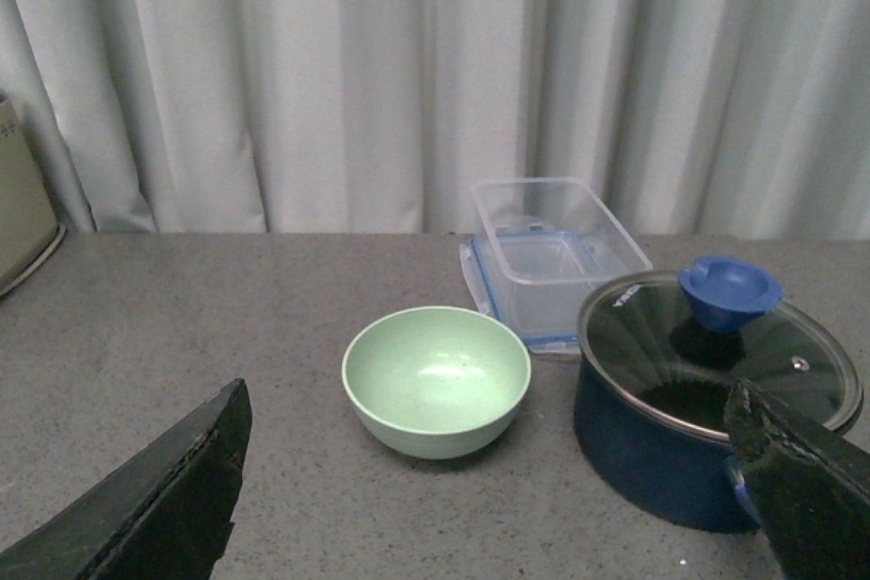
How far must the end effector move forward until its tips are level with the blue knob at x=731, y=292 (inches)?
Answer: About 7.8 in.
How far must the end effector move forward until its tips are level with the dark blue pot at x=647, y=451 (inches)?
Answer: About 6.4 in.
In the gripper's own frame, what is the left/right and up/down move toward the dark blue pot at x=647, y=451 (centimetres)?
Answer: 11.9 cm right and 19.5 cm down.
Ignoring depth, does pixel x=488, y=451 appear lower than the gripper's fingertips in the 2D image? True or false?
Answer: True.
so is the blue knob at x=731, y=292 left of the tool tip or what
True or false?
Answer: False.
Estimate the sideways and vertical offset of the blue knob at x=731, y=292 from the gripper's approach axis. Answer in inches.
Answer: 6.4 in right and 4.2 in down.
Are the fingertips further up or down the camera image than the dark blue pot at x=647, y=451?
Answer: Up.
